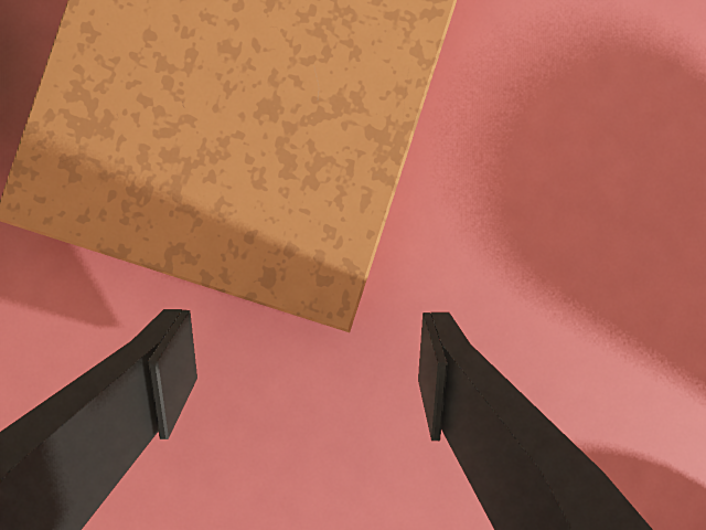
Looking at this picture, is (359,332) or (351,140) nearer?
(351,140)

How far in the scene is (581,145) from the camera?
159 mm

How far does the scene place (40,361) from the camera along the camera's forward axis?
15.2cm

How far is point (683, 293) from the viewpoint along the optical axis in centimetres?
16.0

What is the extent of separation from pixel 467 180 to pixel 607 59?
0.189 feet

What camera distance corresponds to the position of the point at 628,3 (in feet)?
0.525

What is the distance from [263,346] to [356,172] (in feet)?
0.194

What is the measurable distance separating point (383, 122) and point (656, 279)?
0.323ft

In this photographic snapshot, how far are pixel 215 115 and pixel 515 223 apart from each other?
9.2cm

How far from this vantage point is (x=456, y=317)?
157 millimetres

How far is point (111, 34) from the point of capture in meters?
0.133

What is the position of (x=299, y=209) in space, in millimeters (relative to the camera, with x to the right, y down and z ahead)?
(-14, -14, 135)

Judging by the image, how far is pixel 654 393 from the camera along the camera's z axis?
0.159 meters

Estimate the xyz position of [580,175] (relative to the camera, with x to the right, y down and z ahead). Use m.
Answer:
(0.070, -0.028, 0.159)

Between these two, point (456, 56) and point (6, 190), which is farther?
point (456, 56)

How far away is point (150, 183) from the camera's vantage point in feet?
0.437
